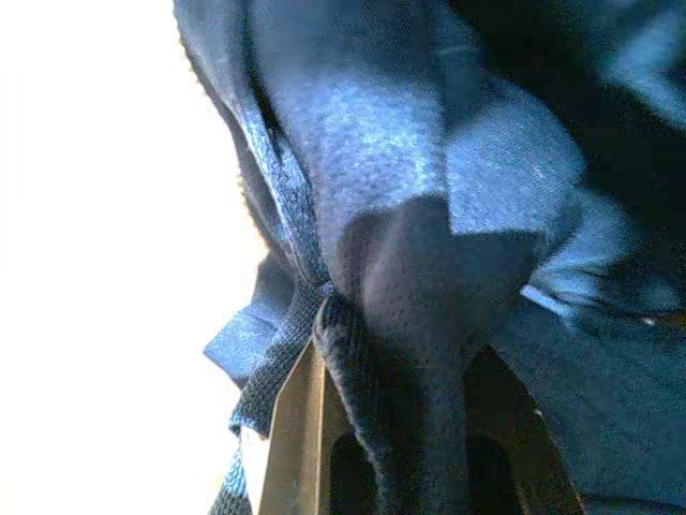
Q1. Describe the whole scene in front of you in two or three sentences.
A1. Blue fabric, probably a garment, fills the middle and right of the view, bunched into folds with a seam and a ribbed-looking strip. My gripper's jaws reach in from the bottom edge against the cloth, and shadows fall across it. The left side is a bright, washed-out white area.

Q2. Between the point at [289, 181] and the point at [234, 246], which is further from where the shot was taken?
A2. point at [234, 246]

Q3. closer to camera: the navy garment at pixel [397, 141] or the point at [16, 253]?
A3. navy garment at pixel [397, 141]

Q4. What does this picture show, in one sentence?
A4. A close-up of bunched dark blue fabric at the gripper's jaws, with a bright white background on the left.

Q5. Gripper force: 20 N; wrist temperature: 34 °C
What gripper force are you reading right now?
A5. 20 N

